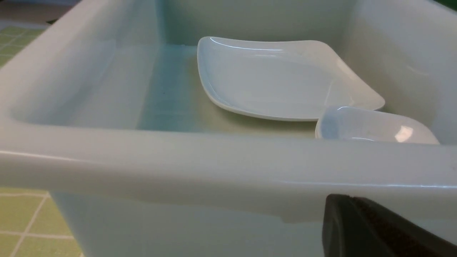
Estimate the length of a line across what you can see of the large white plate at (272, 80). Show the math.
Real size ≈ 24.9 cm
Edge pixels: (200, 76), (365, 83)
Size in the image = sqrt((365 - 200)^2 + (83 - 76)^2) = 165 px
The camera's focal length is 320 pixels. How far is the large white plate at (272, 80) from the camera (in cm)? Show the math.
Distance from the camera = focal length * real size / size in the image = 320 * 24.9 / 165 = 48.3 cm
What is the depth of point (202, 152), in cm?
13.2
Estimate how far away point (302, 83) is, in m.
0.490
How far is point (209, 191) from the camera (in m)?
0.125
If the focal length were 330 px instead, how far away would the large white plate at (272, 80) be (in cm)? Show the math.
Distance from the camera = focal length * real size / size in the image = 330 * 24.9 / 165 = 49.8 cm
